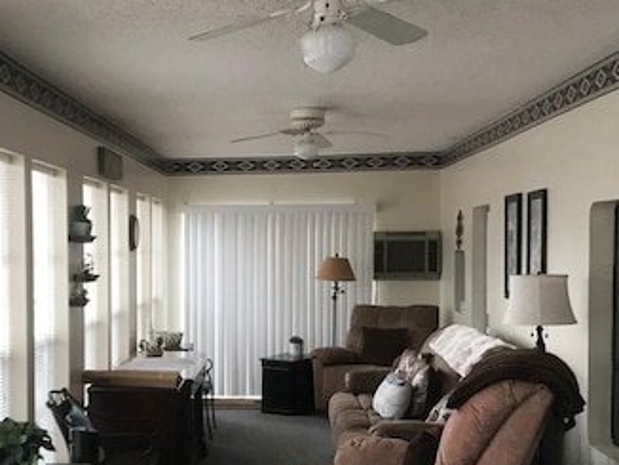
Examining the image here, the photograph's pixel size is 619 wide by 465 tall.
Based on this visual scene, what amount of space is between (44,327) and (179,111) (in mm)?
1733

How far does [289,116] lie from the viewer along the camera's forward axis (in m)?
6.17

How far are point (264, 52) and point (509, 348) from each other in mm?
2327

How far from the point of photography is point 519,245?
617cm

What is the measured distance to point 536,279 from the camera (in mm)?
4639

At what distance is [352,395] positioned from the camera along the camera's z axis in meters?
7.06

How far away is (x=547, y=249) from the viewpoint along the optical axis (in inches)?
217

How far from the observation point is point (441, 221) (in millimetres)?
9144

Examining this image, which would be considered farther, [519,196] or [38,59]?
[519,196]

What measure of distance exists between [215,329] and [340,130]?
10.1 ft

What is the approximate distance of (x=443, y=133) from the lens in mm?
7561

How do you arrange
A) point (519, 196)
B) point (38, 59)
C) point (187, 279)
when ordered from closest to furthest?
1. point (38, 59)
2. point (519, 196)
3. point (187, 279)

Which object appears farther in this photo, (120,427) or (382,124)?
(382,124)

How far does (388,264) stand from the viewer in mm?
9032

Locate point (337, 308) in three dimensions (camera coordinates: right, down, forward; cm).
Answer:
(28, 78, 916)

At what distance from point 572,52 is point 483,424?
1.87 meters

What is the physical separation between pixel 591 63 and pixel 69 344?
130 inches

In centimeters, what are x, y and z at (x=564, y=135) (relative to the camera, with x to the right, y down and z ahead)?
(144, -54, 527)

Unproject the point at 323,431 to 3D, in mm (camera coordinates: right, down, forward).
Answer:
(127, 1778, 7868)

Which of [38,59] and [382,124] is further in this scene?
[382,124]

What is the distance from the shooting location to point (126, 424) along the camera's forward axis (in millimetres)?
5371

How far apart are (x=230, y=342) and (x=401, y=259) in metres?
1.95

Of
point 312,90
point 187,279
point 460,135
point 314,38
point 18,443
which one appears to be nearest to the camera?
point 314,38
